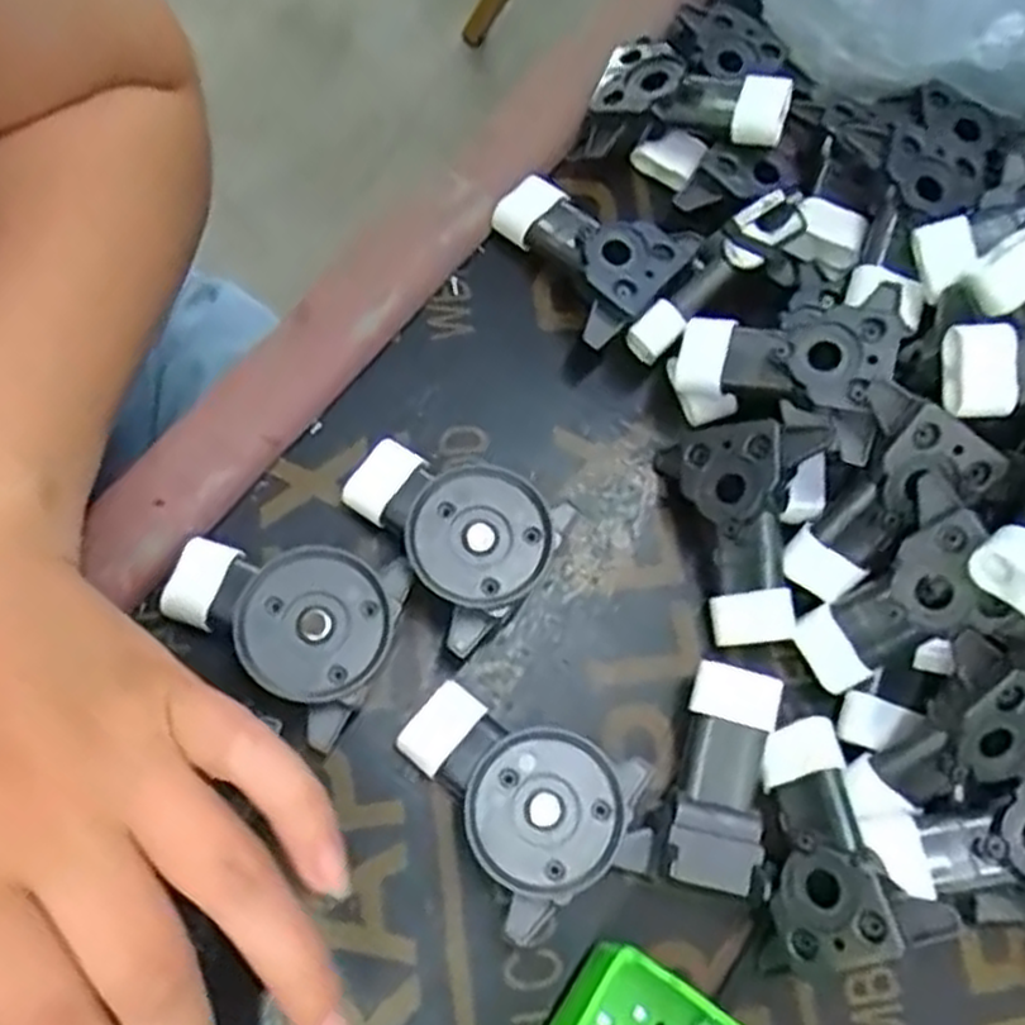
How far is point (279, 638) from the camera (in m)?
0.262
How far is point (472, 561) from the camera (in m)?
0.274
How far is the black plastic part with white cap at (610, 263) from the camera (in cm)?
32.6
